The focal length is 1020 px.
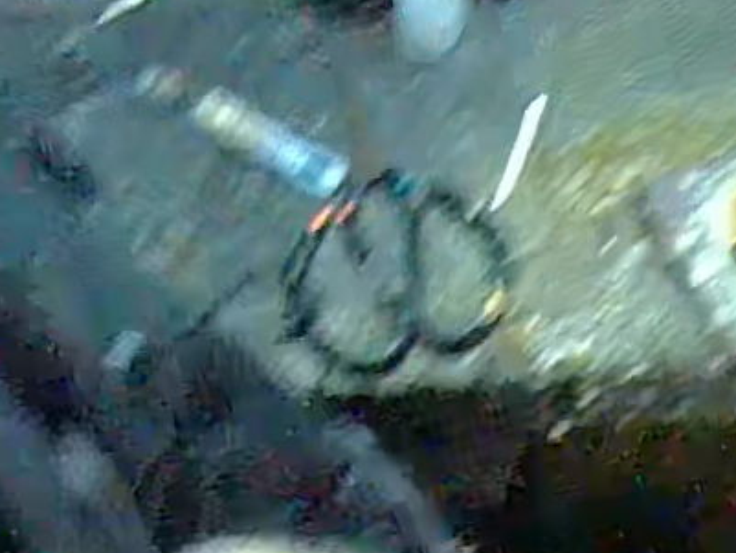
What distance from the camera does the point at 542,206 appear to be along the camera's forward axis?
18.60 inches

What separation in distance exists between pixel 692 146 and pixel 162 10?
30.1 cm

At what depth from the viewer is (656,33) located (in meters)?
0.52

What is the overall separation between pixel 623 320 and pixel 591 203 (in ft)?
0.21

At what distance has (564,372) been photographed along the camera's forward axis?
43.1 cm

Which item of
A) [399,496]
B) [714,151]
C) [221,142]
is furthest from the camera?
[221,142]

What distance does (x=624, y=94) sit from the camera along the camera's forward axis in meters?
0.50

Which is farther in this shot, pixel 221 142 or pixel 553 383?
pixel 221 142

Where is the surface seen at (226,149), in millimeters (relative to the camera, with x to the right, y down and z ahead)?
(-70, -63, 516)

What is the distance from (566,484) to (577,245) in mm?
106

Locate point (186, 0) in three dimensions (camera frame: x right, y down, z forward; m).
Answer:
(-0.102, -0.155, 0.586)

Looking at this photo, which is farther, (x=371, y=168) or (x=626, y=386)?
(x=371, y=168)

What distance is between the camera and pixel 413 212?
0.48 m

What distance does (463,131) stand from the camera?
0.51m

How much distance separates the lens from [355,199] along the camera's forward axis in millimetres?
490

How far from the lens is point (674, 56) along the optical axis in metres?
0.51

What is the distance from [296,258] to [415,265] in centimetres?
5.5

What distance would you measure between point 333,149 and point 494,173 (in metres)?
0.08

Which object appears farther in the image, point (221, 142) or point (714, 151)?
point (221, 142)

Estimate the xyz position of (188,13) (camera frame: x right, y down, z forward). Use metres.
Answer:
(-0.100, -0.146, 0.578)

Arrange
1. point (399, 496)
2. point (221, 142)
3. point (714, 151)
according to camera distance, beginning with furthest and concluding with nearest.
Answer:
1. point (221, 142)
2. point (714, 151)
3. point (399, 496)

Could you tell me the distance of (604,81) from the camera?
1.676 feet

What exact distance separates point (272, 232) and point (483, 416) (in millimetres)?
133
